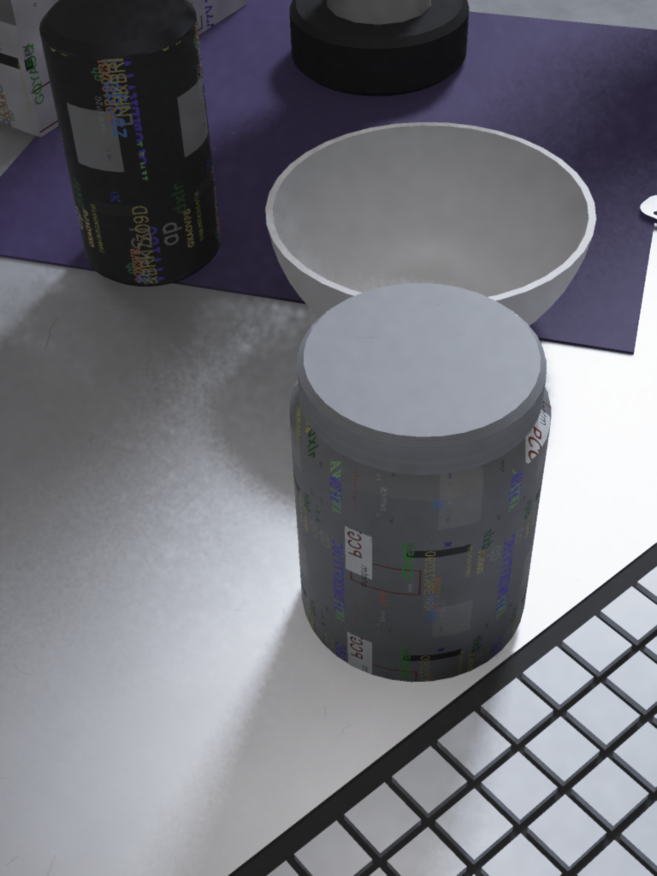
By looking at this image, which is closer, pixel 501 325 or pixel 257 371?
pixel 501 325

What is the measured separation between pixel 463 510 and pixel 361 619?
0.063 metres

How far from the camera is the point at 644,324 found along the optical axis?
53.8 cm

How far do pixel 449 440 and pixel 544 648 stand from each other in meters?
0.106

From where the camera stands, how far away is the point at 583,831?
0.346m

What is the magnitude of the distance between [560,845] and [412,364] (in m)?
0.145

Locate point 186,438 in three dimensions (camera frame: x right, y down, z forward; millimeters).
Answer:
(-59, 0, 493)

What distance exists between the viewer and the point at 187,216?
1.784 ft

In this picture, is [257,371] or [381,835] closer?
[381,835]

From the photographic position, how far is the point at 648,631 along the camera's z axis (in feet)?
1.302

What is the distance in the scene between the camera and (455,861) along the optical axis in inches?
13.42

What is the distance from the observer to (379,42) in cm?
66.6

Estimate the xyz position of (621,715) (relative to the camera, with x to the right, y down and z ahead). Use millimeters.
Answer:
(92, 87, 374)

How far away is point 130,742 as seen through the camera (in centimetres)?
39.1

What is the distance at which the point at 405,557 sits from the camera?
354 mm

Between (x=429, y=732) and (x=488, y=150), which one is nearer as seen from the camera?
(x=429, y=732)

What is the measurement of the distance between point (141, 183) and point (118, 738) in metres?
0.247
